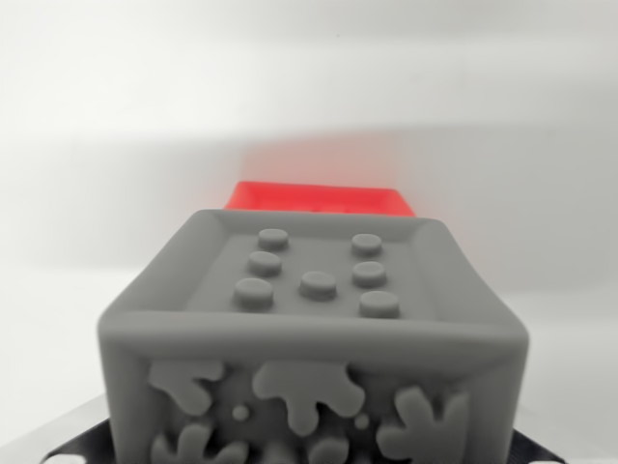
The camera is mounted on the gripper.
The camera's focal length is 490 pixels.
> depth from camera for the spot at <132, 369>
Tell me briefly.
Looks like 0.068 metres.
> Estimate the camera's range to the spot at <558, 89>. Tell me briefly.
0.153 metres or so.
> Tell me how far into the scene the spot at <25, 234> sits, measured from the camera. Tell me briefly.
0.171 metres or so.
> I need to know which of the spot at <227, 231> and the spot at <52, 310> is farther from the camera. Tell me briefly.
The spot at <52, 310> is farther.
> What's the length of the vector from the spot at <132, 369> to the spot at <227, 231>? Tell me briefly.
Around 0.038 metres, point to point.
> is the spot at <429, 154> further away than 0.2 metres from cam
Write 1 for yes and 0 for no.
0
